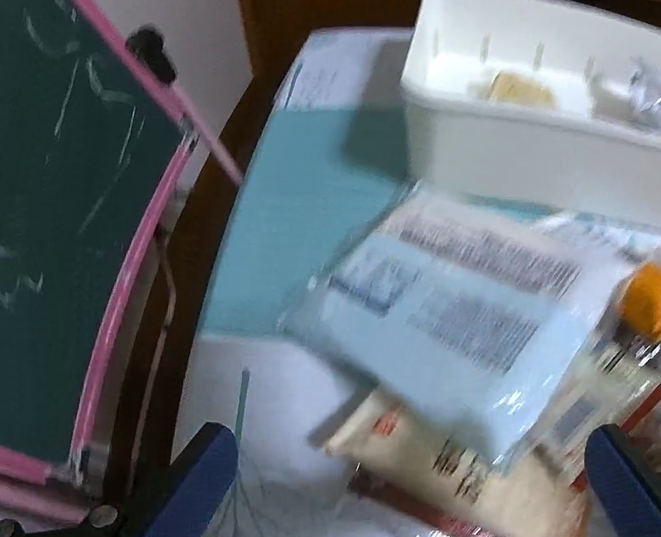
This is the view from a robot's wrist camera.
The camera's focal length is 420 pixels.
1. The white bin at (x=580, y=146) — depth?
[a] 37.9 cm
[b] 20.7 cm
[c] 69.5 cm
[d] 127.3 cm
b
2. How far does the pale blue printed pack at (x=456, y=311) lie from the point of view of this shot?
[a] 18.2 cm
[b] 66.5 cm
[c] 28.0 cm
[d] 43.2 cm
a
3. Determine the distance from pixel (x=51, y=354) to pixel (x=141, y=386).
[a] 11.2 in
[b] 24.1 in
b
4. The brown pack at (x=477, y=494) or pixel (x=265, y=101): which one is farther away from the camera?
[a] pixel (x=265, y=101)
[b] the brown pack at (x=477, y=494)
a
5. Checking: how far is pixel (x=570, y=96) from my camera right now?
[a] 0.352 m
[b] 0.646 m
a
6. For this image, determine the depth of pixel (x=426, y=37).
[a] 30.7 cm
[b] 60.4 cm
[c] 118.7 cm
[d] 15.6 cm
a
